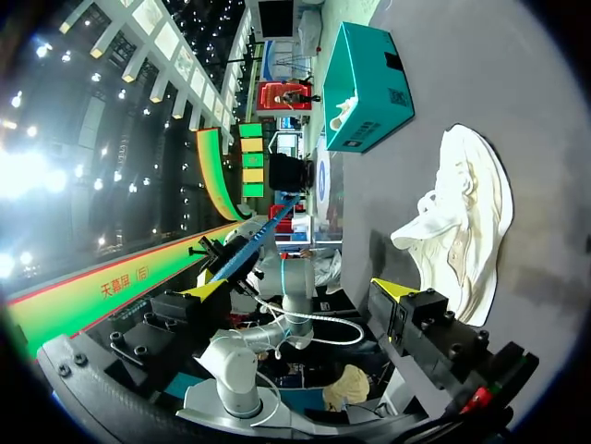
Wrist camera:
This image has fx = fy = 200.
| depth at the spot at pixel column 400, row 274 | 42.5 cm |
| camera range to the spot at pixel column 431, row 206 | 20.5 cm |
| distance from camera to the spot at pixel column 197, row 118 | 648.0 cm |
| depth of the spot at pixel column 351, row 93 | 68.6 cm |
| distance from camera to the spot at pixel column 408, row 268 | 38.9 cm |
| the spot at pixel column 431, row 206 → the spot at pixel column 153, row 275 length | 668.8 cm |
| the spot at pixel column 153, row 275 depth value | 459.4 cm |
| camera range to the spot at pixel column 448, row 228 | 14.8 cm |
